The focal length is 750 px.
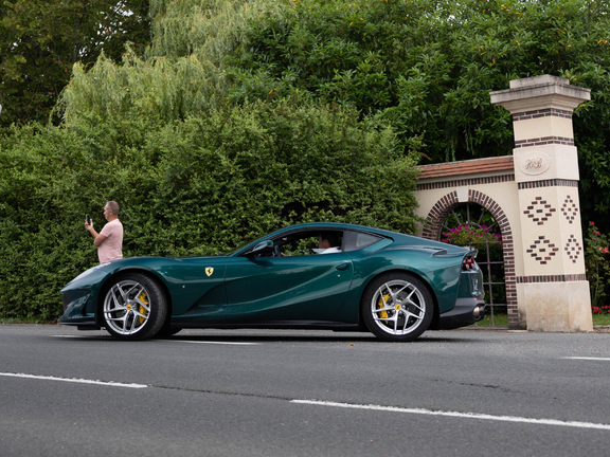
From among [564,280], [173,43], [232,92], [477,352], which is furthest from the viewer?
[173,43]

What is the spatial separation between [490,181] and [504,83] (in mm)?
5332

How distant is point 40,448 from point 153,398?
135 centimetres

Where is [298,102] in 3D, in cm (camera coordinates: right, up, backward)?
(-14, 257, -1523)

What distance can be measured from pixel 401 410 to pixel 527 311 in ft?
27.1

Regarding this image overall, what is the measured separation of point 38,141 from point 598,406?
13.5 meters

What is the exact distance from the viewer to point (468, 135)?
18116 mm

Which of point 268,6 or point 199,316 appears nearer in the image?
point 199,316

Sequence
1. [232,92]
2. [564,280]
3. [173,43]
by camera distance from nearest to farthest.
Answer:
[564,280], [232,92], [173,43]

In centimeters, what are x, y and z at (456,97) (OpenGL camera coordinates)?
(355, 305, -1754)

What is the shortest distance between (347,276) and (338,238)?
0.61 m

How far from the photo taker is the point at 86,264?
13.7 m

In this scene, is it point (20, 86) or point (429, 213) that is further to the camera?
point (20, 86)

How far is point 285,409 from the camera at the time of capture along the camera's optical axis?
16.0 ft

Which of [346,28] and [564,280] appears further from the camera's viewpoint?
[346,28]

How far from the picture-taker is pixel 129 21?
29.8m

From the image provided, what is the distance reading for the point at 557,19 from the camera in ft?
58.1

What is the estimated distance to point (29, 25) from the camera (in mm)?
27880

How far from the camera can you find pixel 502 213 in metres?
13.2

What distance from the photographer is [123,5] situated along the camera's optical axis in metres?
30.1

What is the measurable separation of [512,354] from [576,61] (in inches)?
478

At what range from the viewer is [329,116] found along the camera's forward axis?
555 inches

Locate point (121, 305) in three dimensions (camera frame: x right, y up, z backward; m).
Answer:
(-2.22, -0.93, -9.05)
